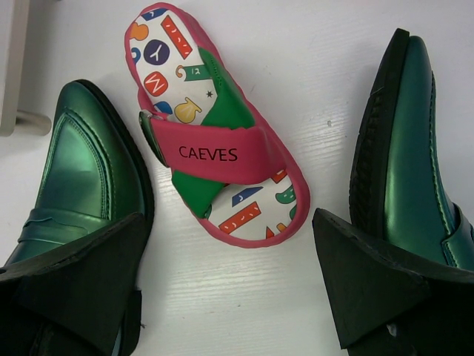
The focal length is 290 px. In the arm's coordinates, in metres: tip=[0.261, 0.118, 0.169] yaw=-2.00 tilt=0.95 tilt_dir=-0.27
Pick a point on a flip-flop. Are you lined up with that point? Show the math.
Flip-flop: at (238, 177)
Spot straight below the gripper: (261, 208)
Error right in the image ≈ -0.009 m
Error up in the image ≈ 0.024 m
Image right, in the arm's axes = (cos(yaw), sin(yaw)) = (cos(-2.00), sin(-2.00)) = (-0.416, -0.909)
Image up, in the arm's axes = (-sin(yaw), cos(yaw)) = (0.909, -0.416)
Move = error right * image right + error up * image up = -0.009 * (-0.416, -0.909) + 0.024 * (0.909, -0.416) = (0.026, -0.002) m
Target = tip + move = (0.261, 0.118) + (0.026, -0.002) = (0.287, 0.116) m
Length of the move = sqrt(0.026^2 + (-0.002)^2) = 0.026 m
Lined up (within 0.02 m)? 0.026 >= 0.02, so no
